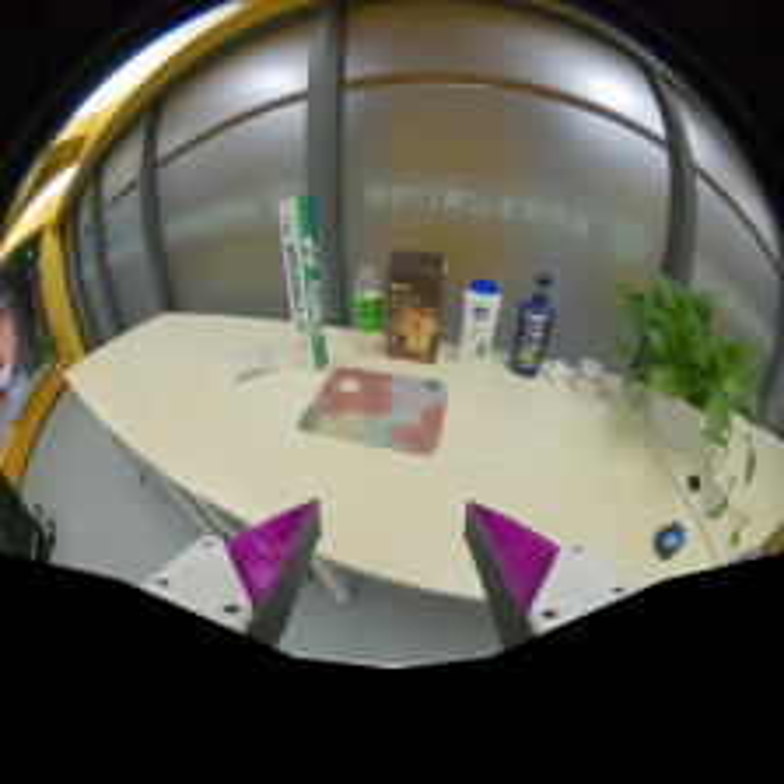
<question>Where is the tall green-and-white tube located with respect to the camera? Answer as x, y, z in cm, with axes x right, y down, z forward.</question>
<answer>(-18.1, -21.9, 54.8)</answer>
